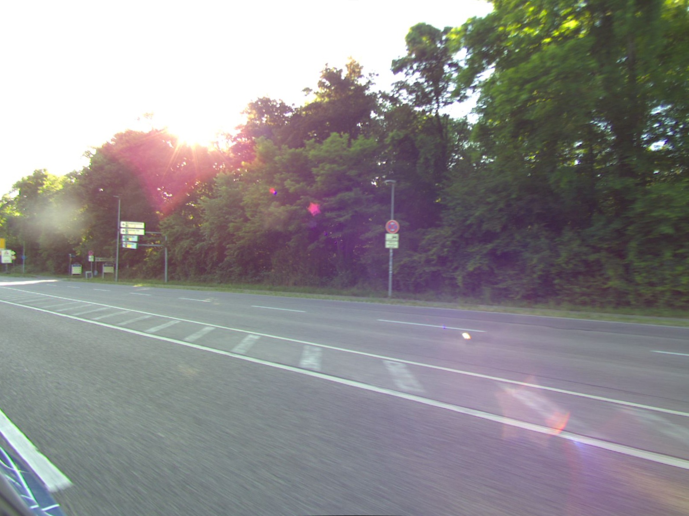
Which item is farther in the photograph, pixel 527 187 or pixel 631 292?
pixel 527 187

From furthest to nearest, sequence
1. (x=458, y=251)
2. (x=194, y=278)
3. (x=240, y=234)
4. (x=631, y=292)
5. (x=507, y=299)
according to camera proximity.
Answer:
(x=194, y=278) > (x=240, y=234) > (x=458, y=251) > (x=507, y=299) > (x=631, y=292)

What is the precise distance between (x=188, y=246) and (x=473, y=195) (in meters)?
23.6

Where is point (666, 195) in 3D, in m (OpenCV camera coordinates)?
(10.16, -1.93, 13.24)

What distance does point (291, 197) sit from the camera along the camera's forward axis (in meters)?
25.6

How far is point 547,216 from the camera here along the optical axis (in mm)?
17558

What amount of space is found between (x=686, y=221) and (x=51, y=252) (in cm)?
7485

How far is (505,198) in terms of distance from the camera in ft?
57.8

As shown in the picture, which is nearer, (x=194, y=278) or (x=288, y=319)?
(x=288, y=319)

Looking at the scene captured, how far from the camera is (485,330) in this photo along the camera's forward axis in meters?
9.28

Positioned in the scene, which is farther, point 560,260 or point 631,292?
point 560,260

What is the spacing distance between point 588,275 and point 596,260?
0.91 m

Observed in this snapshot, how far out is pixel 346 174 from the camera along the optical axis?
2339 cm

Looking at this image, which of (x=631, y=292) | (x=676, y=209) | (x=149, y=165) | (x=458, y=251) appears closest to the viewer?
(x=676, y=209)

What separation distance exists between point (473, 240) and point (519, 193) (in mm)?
2690

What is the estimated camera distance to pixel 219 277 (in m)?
39.9

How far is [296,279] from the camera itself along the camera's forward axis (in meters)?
27.3

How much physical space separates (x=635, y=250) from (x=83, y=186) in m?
48.8

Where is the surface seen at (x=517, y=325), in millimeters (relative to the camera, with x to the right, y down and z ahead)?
(4090, 1539, 10016)

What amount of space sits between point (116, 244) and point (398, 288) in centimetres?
3618

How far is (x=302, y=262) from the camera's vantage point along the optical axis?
87.5 ft

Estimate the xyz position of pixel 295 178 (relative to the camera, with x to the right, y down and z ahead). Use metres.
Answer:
(-2.62, -4.22, 23.37)

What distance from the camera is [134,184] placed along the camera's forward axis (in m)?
43.4
